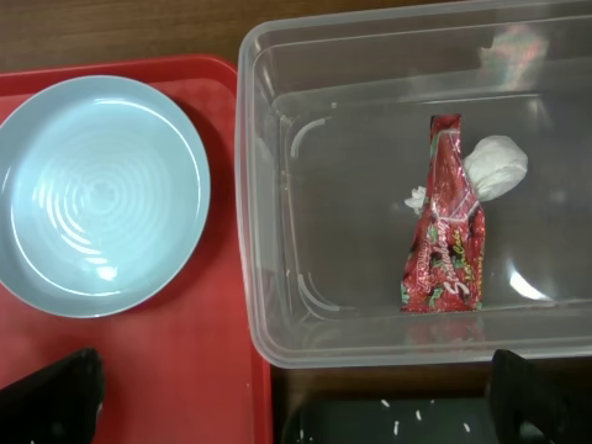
Query: If someone blew on the red wrapper from the side facing away from the middle of the photo, which way would it drift in the image, right or left?
Result: Left
Query: Suppose the pale blue bowl at 91,193 gets bumped leftward in the photo. Does that move it toward the centre?
Result: No
Query: Which one would leave less free room on a small plate if set down on it, the pale blue bowl at 91,193 or the white tissue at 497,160?
Result: The pale blue bowl
Query: If an object sitting exactly at the photo's centre swapped places with the red wrapper, which way would that object move, left or right?
Result: Right
